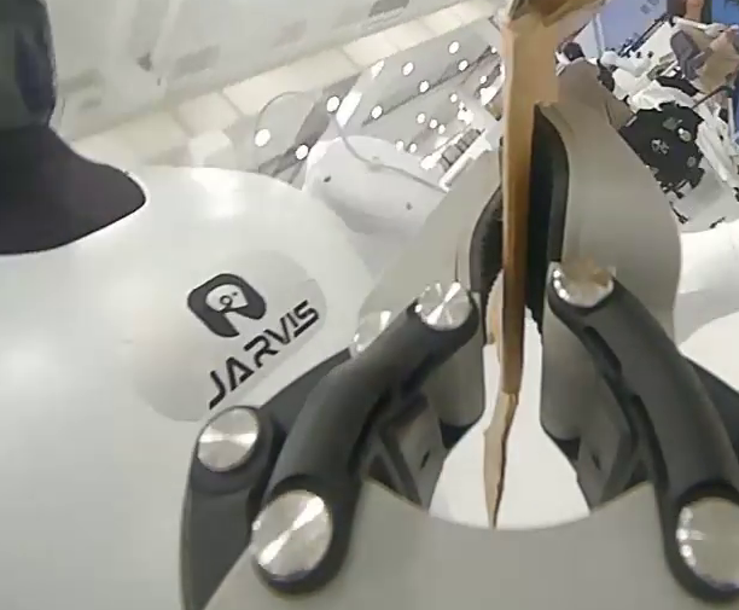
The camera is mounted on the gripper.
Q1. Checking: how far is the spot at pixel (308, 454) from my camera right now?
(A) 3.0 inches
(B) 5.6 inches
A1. (A) 3.0 inches

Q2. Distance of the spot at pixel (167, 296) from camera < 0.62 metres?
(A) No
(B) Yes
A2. (B) Yes

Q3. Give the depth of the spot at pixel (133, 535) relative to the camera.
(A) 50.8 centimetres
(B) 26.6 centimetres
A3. (B) 26.6 centimetres

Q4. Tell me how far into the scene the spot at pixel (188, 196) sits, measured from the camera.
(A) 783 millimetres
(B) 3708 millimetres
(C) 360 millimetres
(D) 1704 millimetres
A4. (C) 360 millimetres

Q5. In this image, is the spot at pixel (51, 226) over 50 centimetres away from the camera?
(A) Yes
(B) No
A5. (B) No

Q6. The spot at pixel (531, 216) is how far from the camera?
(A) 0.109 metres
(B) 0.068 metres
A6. (A) 0.109 metres

